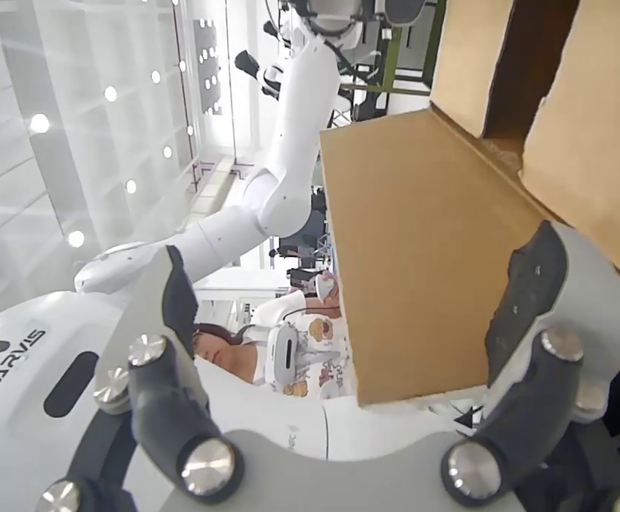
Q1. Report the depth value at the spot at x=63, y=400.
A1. 34.4 centimeters.

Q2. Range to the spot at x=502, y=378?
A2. I'd say 7.7 centimeters.

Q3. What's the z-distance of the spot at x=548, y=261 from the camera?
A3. It's about 8.0 centimeters away.

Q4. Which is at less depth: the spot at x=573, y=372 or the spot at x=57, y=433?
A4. Looks like the spot at x=573, y=372.

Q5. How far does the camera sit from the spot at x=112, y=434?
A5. Around 8.0 centimeters.

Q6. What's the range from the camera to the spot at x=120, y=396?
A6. About 8.2 centimeters.

